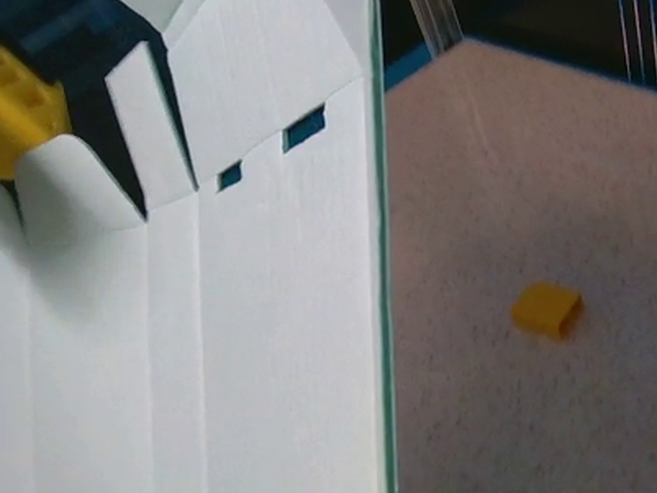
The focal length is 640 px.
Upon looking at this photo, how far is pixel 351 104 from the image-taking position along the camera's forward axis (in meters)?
0.105

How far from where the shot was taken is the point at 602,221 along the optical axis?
0.482 m

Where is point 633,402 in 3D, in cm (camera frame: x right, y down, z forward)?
(18.1, 9.2, 36.0)

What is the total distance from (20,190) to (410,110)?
558mm

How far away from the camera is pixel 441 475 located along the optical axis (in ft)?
1.255

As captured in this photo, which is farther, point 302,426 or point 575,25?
point 575,25

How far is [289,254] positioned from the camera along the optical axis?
0.119 m

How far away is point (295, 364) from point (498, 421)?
0.315m

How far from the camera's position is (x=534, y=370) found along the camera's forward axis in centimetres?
40.8

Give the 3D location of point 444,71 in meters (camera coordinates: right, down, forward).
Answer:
(0.143, -0.212, 0.792)

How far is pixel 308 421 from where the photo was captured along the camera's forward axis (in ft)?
0.352

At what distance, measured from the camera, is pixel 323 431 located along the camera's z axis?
0.338ft

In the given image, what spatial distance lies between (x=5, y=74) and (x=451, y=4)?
70.4cm

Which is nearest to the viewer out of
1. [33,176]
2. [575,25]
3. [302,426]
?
[302,426]

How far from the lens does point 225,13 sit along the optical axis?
142 mm

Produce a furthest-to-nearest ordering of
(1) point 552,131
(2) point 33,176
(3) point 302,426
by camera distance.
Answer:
(1) point 552,131, (2) point 33,176, (3) point 302,426

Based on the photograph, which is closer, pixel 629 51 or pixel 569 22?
pixel 629 51

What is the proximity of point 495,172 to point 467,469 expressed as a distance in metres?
0.303

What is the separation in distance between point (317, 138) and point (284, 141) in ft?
0.039

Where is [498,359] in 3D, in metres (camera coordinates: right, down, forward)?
(0.117, 0.078, 0.429)

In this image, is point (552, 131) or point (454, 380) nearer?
point (454, 380)

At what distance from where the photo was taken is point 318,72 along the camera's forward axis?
114 mm

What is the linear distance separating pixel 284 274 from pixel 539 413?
0.314 m
